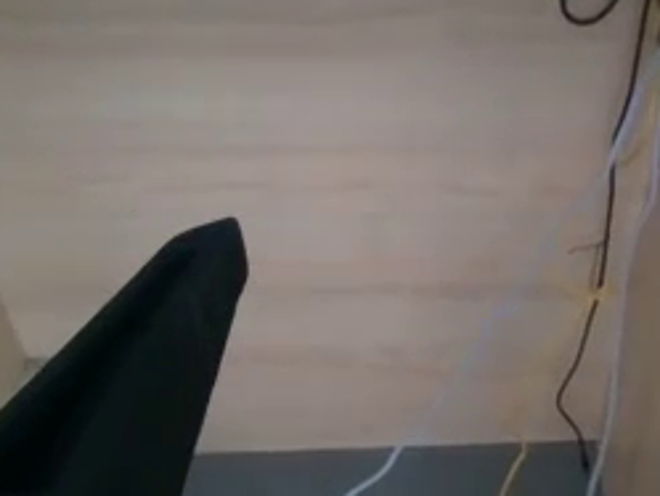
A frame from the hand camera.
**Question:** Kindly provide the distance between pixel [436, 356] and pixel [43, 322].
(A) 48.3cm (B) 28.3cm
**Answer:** A

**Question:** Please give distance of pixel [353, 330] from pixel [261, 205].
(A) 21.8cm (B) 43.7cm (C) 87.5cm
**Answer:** A

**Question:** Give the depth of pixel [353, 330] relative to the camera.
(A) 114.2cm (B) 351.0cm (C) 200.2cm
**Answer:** A

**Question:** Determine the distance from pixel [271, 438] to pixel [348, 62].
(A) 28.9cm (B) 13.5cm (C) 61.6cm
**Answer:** C

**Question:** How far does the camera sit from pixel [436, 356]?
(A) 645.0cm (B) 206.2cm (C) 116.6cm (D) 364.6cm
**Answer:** C

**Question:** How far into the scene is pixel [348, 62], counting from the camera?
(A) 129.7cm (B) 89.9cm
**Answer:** B

